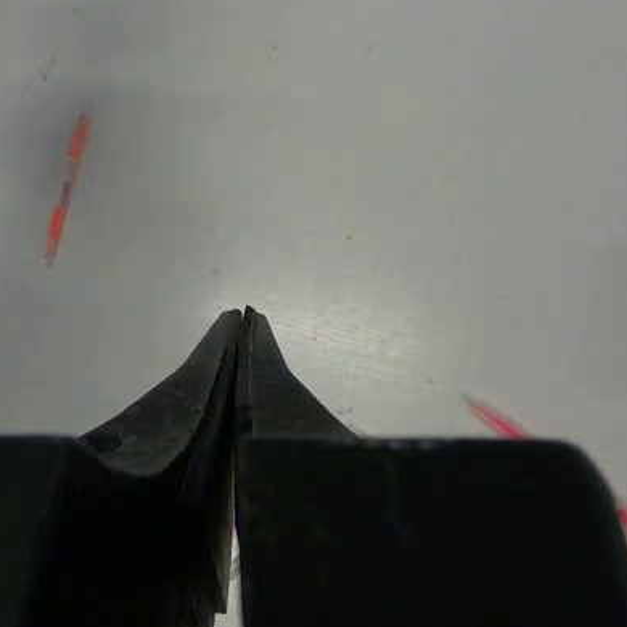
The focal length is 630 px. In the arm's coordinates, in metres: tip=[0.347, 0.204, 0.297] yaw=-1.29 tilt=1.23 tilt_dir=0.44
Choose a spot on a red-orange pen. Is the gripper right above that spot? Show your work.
Red-orange pen: at (504, 425)
Spot straight below the gripper: (440, 412)
Gap right in the picture ≈ 0.037 m
Gap up in the picture ≈ -0.009 m
Picture right, in the arm's axes = (cos(yaw), sin(yaw)) = (cos(-1.29), sin(-1.29)) = (0.277, -0.961)
Picture up, in the arm's axes = (-sin(yaw), cos(yaw)) = (0.961, 0.277)
Move = gap right × picture right + gap up × picture up = 0.037 × (0.277, -0.961) + (-0.009) × (0.961, 0.277) = (0.002, -0.038) m
Target = tip + move = (0.347, 0.204) + (0.002, -0.038) = (0.349, 0.166) m
Distance to move = √(0.002² + (-0.038)²) = 0.038 m
Lined up (within 0.02 m)? 0.038 ≥ 0.02, so no
